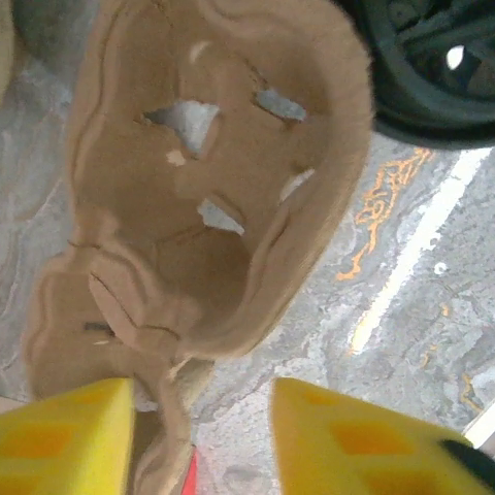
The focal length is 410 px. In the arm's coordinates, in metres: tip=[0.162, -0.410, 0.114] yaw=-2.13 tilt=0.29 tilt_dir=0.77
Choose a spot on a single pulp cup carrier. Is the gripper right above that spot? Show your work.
Single pulp cup carrier: pixel (211, 196)
Spot straight below the gripper: (221, 351)
Offset right in the picture: about -0.019 m
Offset up in the picture: about 0.026 m
Picture right, in the arm's axes = (cos(yaw), sin(yaw)) = (cos(-2.13), sin(-2.13)) = (-0.531, -0.848)
Picture up, in the arm's axes = (-sin(yaw), cos(yaw)) = (0.848, -0.531)
Move = offset right * picture right + offset up * picture up = -0.019 * (-0.531, -0.848) + 0.026 * (0.848, -0.531) = (0.032, 0.002) m
Goal = tip + move = (0.162, -0.410) + (0.032, 0.002) = (0.194, -0.408) m
Length of the move = sqrt(0.032^2 + 0.002^2) = 0.032 m
Lined up (within 0.02 m)? 0.032 >= 0.02, so no
